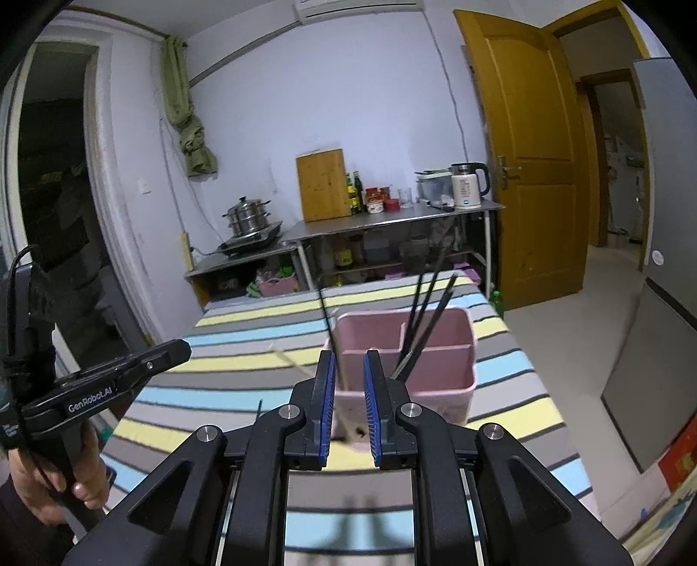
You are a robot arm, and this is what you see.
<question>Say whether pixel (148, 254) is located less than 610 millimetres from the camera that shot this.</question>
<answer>no</answer>
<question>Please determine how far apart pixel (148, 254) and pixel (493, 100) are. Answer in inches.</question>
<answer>78.8</answer>
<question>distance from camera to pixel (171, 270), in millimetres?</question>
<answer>1275</answer>
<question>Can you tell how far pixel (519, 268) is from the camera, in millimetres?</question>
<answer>1389</answer>
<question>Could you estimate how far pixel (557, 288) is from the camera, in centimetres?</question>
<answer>143.6</answer>
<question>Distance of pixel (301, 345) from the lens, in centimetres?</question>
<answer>51.4</answer>
